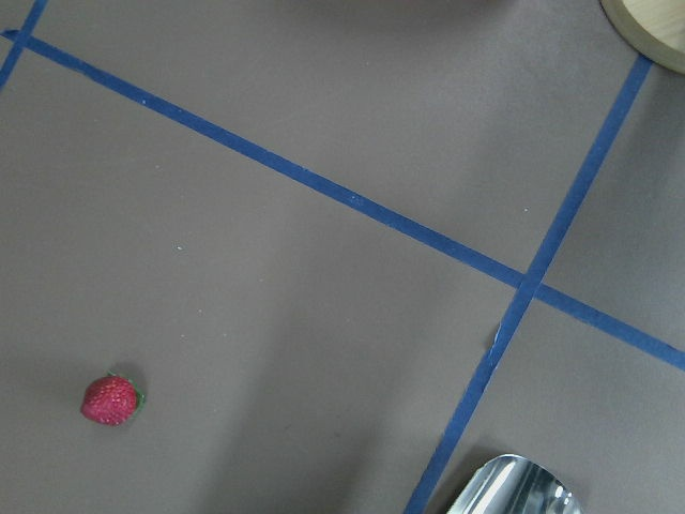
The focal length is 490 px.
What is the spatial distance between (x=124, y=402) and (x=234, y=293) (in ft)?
0.314

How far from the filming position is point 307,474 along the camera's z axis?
31.2cm

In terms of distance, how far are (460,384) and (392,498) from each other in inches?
3.21

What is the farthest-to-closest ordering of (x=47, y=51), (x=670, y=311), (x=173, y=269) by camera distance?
(x=47, y=51) → (x=173, y=269) → (x=670, y=311)

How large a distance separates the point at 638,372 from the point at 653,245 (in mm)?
75

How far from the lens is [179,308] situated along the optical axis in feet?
1.085

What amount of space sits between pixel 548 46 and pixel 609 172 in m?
0.088

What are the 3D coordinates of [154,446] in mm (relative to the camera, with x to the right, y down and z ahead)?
(-125, 126, 326)

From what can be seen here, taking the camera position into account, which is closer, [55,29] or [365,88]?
[365,88]

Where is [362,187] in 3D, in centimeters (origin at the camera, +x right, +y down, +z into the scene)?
(1.2, -4.4, 32.0)

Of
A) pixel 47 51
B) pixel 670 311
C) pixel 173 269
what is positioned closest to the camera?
pixel 670 311

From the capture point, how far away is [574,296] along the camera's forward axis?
0.298 meters

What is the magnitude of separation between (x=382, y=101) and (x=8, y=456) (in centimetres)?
35.2

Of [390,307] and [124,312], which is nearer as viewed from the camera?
[390,307]

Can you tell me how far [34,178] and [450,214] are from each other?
291 mm

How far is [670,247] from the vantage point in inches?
11.53

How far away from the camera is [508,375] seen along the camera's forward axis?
300mm

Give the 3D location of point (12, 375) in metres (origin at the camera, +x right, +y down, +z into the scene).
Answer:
(-0.231, 0.084, 0.343)

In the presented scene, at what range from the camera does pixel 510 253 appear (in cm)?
30.5

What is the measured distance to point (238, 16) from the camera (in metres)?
0.340

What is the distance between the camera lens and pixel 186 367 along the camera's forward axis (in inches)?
12.88

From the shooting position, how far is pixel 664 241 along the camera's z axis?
294mm
